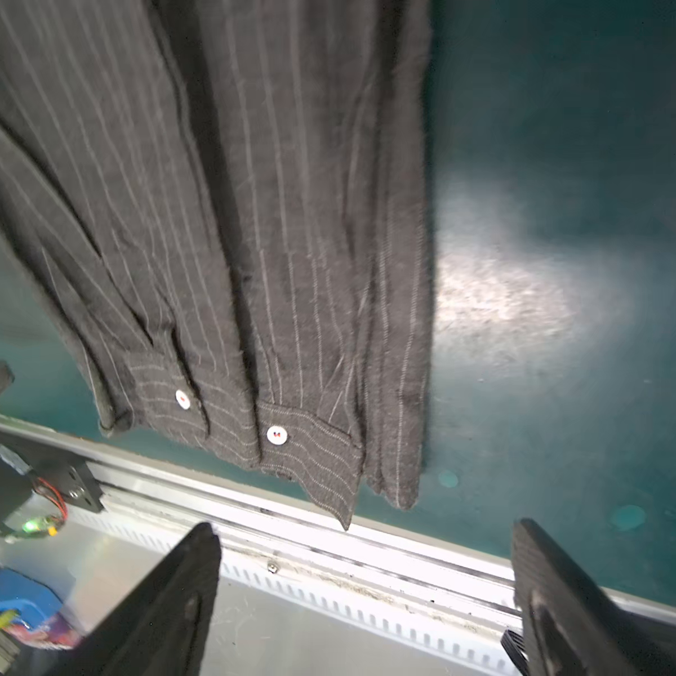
Query: How far would the fingers have to move in a straight line to touch the dark charcoal pinstriped shirt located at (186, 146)? In cm, please. Just the number.
Result: 13.6
